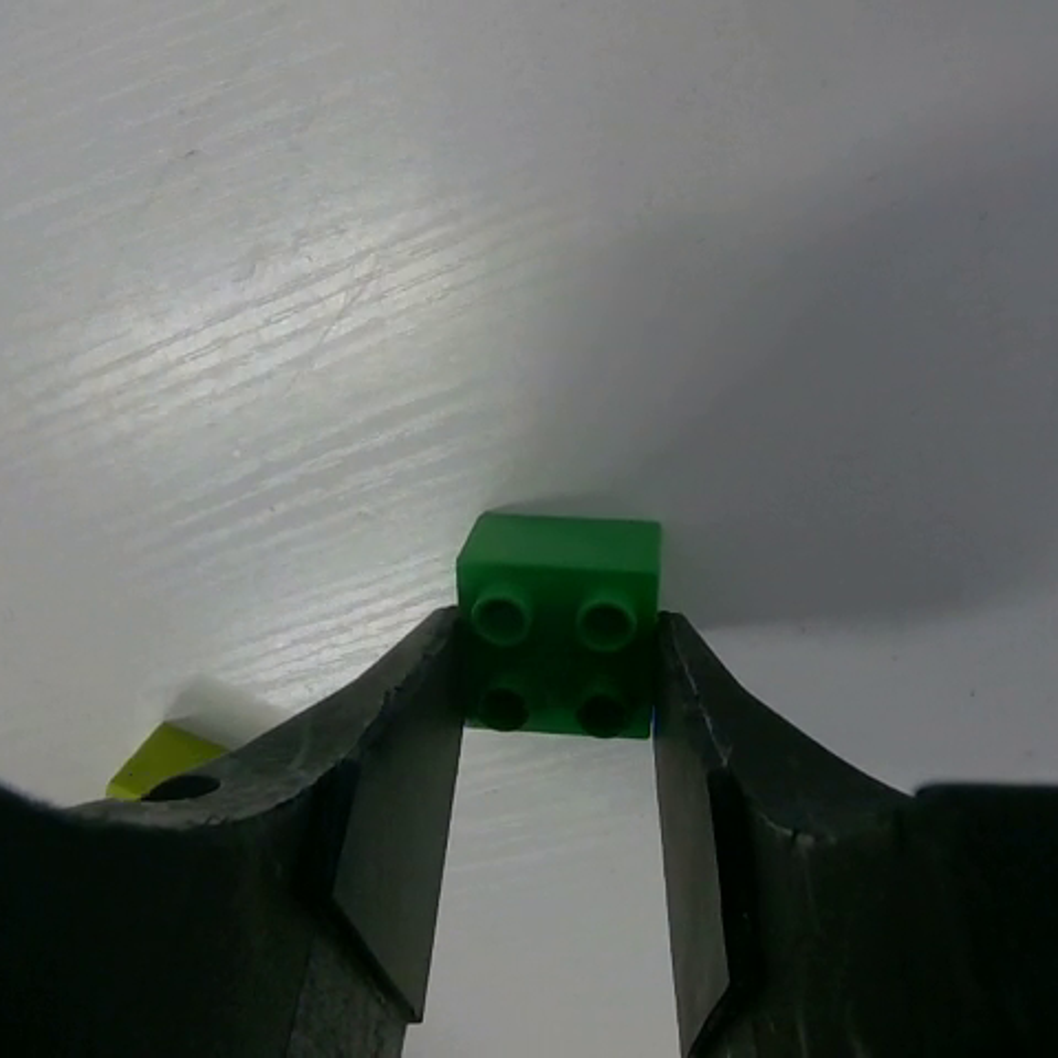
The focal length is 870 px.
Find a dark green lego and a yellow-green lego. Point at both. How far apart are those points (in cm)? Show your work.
Dark green lego: pixel (556, 594), depth ≈ 13.3 cm
Yellow-green lego: pixel (173, 750), depth ≈ 16.8 cm
Gap in the image plane ≈ 8.3 cm
Depth gap = 16.8 - 13.3 = 3.5 cm
Total distance = √(gap in the image plane² + depth gap²) = √(8.3² + 3.5²) = 9.0 cm
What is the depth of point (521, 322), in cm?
13.5
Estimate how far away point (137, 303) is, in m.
0.14
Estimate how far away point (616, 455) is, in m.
0.14
